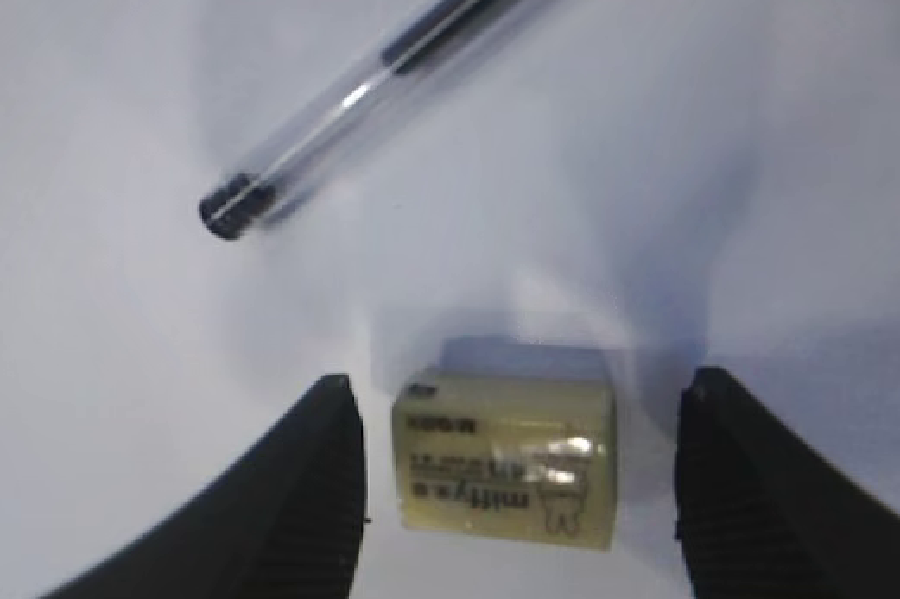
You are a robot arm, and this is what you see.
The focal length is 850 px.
Tell me how long the yellow eraser at x=510, y=460 is, end to end.
1) 68mm 2) 32mm
-> 2
How wide is the yellow eraser at x=510, y=460 where the fingers would close on it? A rough figure will do.
-> 22mm
